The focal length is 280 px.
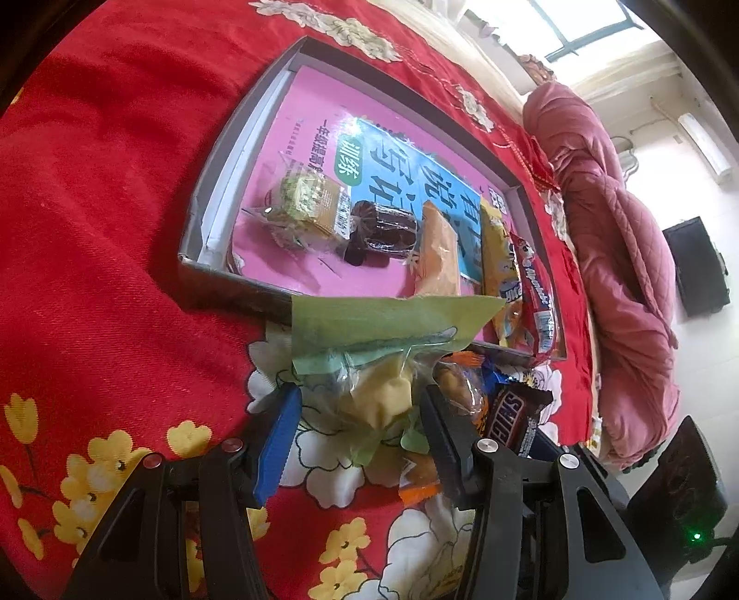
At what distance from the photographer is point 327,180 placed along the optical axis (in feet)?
0.382

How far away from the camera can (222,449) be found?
7.1cm

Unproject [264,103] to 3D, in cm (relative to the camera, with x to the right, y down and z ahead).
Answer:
(-5.9, -12.8, 12.9)

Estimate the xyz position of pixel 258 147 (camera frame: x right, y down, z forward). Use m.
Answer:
(-0.055, -0.089, 0.125)

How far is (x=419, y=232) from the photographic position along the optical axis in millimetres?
176

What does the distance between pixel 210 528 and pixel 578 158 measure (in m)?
0.919

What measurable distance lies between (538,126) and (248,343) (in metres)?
0.875

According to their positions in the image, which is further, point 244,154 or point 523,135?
point 523,135

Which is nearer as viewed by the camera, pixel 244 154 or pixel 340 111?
pixel 244 154

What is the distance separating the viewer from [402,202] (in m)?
0.179

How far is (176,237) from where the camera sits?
0.310 feet

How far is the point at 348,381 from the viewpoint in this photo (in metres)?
0.101

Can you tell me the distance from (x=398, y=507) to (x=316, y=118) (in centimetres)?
23.7

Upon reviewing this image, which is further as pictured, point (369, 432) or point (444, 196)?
point (444, 196)

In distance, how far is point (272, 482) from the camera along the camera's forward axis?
7.2 centimetres

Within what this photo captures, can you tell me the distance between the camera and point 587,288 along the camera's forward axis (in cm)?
53.4
